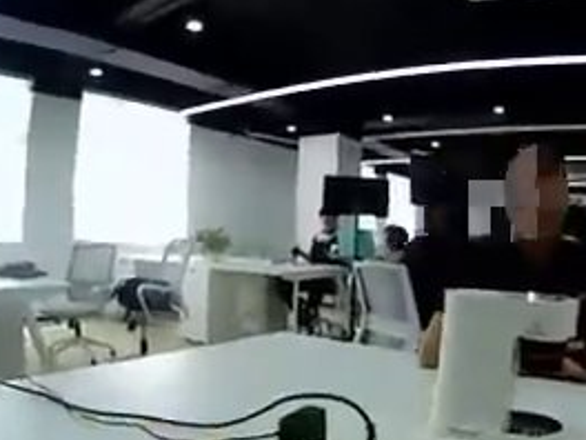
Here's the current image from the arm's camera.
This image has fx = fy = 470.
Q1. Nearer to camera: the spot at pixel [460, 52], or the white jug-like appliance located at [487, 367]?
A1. The white jug-like appliance located at [487, 367]

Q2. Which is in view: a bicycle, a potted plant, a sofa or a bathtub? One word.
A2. Plant

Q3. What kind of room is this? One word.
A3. Office

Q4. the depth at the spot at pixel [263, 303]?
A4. Roughly 4.30 m

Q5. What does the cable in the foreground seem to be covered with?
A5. The cable seems to be covered with black plastic or rubber.

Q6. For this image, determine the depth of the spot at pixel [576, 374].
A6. Roughly 0.86 m

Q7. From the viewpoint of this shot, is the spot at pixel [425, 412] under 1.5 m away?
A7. Yes

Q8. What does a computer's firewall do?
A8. A firewall monitors network traffic and blocks connections that its rules don't allow.

